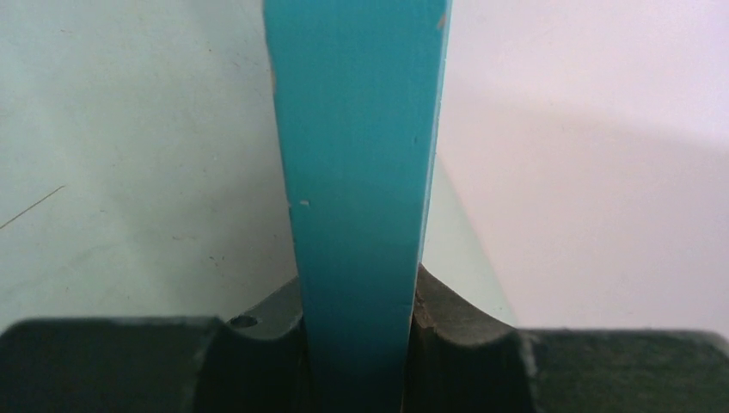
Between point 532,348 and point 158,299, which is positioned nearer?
point 532,348

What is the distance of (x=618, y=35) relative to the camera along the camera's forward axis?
0.577 meters

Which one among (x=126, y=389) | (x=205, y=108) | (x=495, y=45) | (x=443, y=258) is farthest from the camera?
(x=495, y=45)

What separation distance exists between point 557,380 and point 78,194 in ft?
0.743

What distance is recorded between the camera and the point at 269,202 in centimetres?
29.9

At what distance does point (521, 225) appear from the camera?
733 millimetres

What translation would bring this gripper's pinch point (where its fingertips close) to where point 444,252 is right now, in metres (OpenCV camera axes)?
(0.122, 0.055, 0.436)

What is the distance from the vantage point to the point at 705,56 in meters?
0.549

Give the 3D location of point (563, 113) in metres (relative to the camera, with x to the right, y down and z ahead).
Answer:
(0.341, -0.163, 0.641)

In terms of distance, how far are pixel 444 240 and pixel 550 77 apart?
0.334m

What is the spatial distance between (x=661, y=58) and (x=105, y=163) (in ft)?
2.401

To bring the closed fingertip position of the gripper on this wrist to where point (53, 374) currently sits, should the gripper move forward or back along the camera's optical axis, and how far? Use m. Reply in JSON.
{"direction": "back", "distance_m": 0.117}

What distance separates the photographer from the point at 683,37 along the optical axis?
0.551m

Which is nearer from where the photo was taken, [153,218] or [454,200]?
[153,218]

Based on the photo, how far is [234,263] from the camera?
0.821ft

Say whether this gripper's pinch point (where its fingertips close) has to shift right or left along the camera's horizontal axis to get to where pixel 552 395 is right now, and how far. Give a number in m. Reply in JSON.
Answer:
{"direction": "right", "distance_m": 0.016}

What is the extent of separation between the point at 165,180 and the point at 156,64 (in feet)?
0.288

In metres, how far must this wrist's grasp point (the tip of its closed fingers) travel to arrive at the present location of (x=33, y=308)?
0.144

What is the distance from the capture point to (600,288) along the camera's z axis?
0.718m

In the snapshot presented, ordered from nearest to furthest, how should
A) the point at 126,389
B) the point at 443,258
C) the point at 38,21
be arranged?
the point at 126,389 → the point at 38,21 → the point at 443,258

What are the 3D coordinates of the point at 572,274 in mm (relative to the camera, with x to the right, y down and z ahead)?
(406, 135, 728)

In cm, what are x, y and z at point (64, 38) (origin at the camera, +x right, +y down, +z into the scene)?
(-17.2, -9.6, 20.8)

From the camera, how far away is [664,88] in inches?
22.78

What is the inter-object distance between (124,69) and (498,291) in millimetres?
731

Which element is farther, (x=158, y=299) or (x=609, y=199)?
(x=609, y=199)

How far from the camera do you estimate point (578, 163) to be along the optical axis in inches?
25.97

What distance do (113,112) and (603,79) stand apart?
0.681 meters
